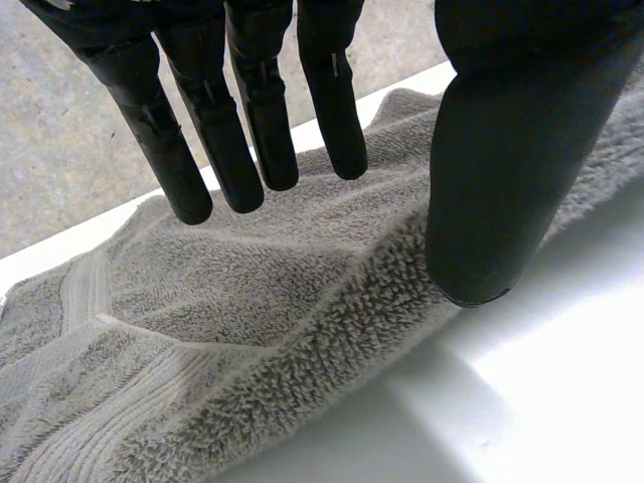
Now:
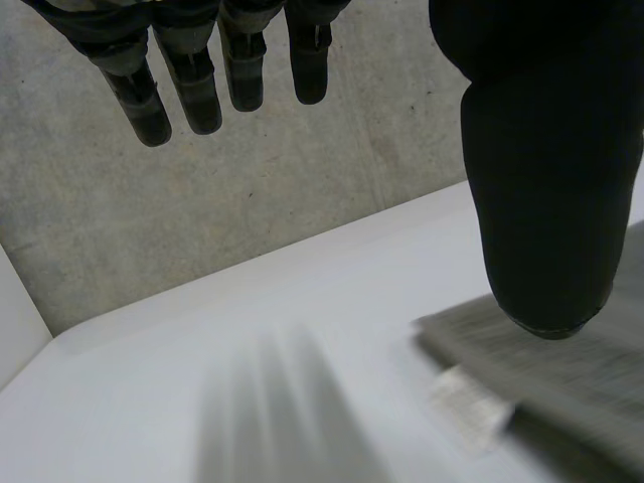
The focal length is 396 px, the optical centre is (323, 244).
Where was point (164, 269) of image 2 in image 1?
[26, 222]
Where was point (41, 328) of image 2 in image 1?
out of view
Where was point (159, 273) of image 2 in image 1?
[21, 227]
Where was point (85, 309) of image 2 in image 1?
out of view
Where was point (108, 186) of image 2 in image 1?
out of view
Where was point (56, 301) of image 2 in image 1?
out of view
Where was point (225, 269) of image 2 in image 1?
[98, 216]
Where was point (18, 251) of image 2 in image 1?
out of view
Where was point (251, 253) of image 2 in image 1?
[124, 197]
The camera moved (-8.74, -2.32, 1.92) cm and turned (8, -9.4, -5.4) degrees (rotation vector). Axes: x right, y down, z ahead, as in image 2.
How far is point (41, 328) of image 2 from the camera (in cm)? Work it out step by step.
In image 1: out of view, so can't triangulate
Estimated depth ≈ 58.6 cm
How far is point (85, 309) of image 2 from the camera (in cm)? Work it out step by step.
In image 1: out of view, so can't triangulate
Estimated depth ≈ 61.9 cm
